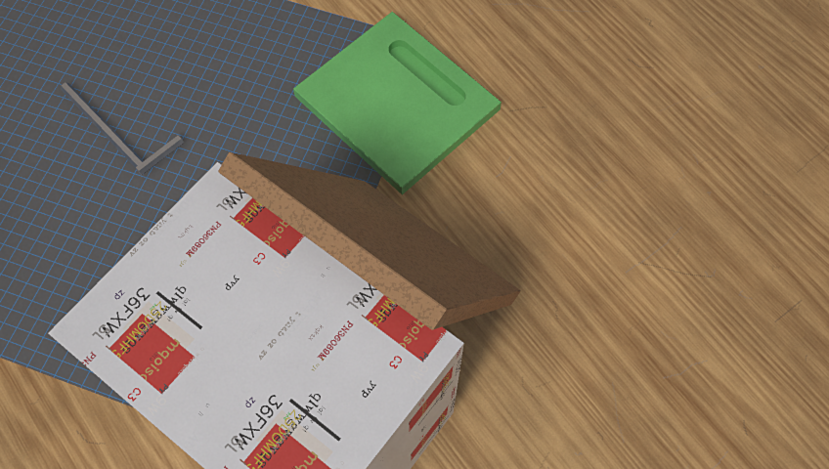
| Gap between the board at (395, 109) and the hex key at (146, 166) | 72 millimeters |
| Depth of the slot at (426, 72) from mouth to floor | 7 millimeters |
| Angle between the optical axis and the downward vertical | 24° |
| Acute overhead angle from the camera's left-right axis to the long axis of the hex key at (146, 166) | 46° |
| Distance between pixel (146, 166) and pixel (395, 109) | 150 millimeters |
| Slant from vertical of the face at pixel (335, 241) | 62° |
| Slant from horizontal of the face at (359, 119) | 0° |
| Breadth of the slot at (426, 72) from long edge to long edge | 13 millimeters |
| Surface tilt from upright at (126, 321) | 90° |
